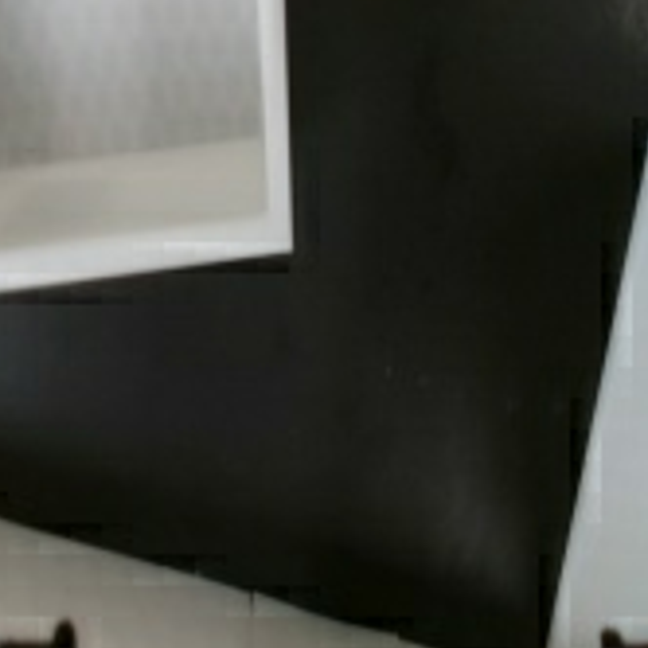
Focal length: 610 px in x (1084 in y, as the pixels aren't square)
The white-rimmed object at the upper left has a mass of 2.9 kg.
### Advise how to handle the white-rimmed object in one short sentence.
Grip it gently by its white rim and lift it slowly.

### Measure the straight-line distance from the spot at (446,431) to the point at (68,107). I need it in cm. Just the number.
12.1

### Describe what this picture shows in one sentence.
A blurry close-up of a large dark surface, with part of a white-rimmed, pale object at the upper left and pale areas along the bottom left and right edge.

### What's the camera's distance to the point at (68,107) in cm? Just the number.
15.7

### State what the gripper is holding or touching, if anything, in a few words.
Nothing that can be seen.

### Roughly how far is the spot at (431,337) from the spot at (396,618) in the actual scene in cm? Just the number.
5.8

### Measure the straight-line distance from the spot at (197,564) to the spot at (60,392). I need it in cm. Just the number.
5.1

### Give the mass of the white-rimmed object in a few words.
2.9 kg

